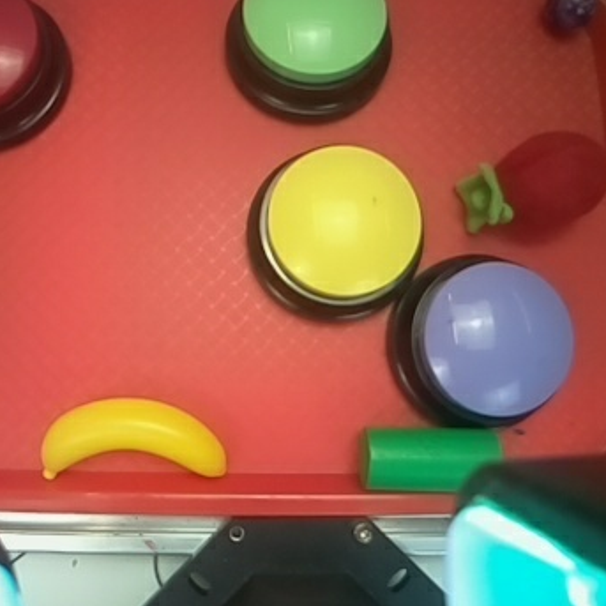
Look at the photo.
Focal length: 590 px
[request] If a pointer moved straight across the picture from right to left, would it pass the toy strawberry at <553, 182> before the banana?
[reply] yes
[request] With the photo rotated by two full turns, is the purple-blue button at <492, 333> to the left or right of the banana?
[reply] right
[request] To bring the toy strawberry at <553, 182> horizontally closer to the yellow button at <340, 225>, is moving it rightward in the image the wrong way?
[reply] yes
[request] Working up from the photo's lower edge, would the yellow button at <340, 225> be met sooner than the banana?
[reply] no
[request] If this photo were mirrored side-to-side, on which side of centre would the purple-blue button at <492, 333> be: right or left?
[reply] left
[request] If this image were displayed normally, would the part of the red tray at <149, 269> show up on the right or left half?
[reply] left
